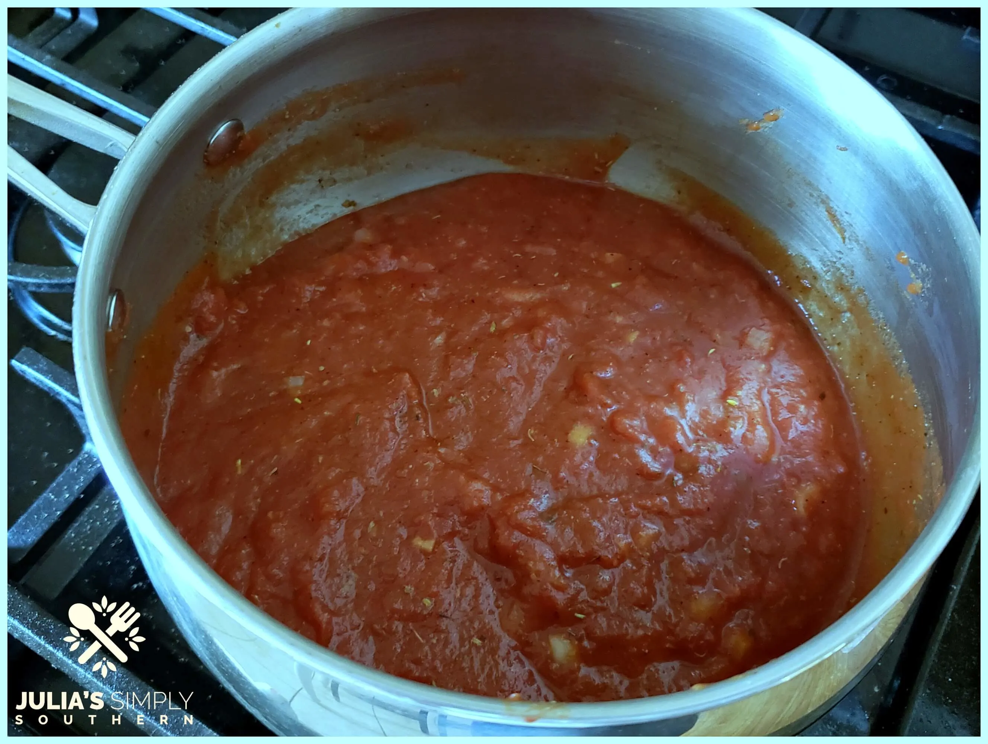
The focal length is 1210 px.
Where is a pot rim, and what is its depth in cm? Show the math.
Location: (357, 672)
Endpoints: (80, 271), (896, 596)
Span in the image = √((896 − 80)² + (596 − 271)²) = 878 px
Real span ≈ 16.9 cm
Distance from the camera = focal length × real span ÷ span in the image = 1210 × 16.9 ÷ 878 = 23.3 cm
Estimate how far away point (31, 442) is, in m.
0.295
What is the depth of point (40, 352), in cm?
30.5
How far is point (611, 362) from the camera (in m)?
0.317
